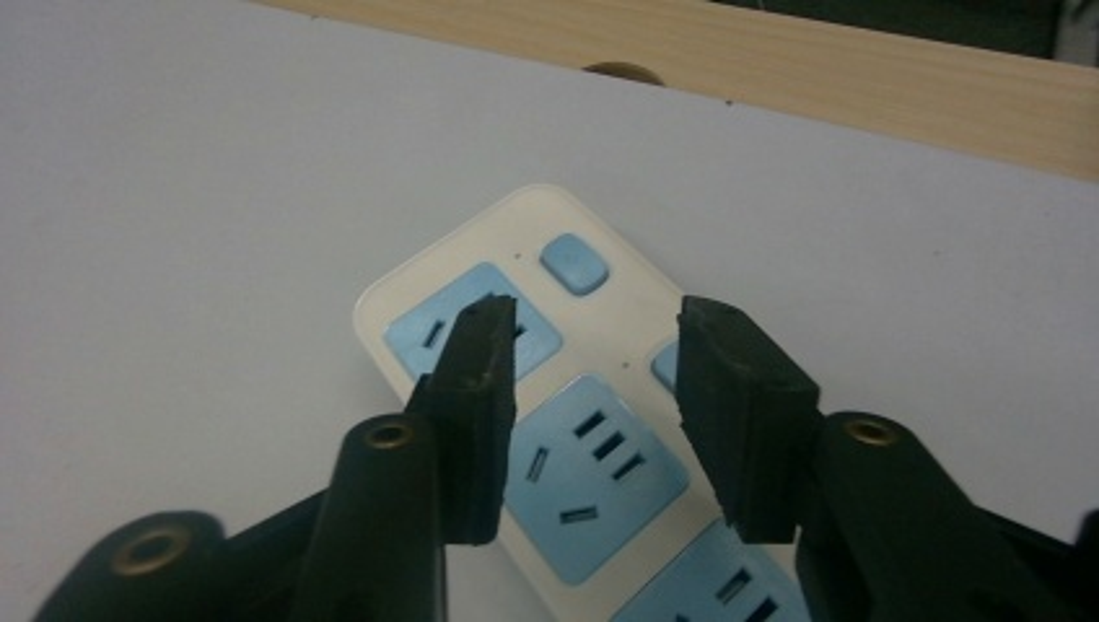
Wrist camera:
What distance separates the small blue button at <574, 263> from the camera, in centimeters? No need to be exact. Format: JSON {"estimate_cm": 15}
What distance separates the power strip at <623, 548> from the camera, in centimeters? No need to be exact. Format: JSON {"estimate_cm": 11}
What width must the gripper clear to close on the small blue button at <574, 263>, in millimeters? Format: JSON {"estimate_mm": 12}
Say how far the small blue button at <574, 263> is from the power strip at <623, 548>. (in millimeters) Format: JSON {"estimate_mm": 70}
